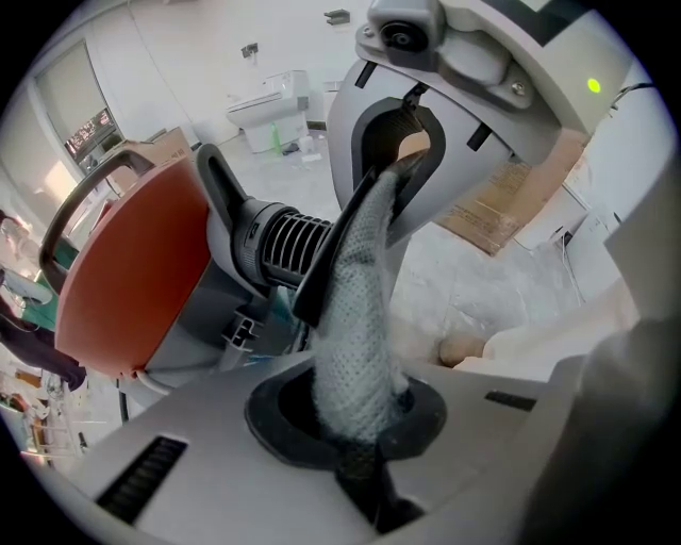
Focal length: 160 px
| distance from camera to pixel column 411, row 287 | 19.4in |
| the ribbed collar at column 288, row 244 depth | 3.2in |
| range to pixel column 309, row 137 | 39.1in |
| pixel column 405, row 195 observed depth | 3.2in |
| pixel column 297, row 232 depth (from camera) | 3.3in |
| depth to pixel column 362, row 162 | 3.3in |
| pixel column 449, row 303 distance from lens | 18.1in |
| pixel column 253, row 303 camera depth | 5.2in |
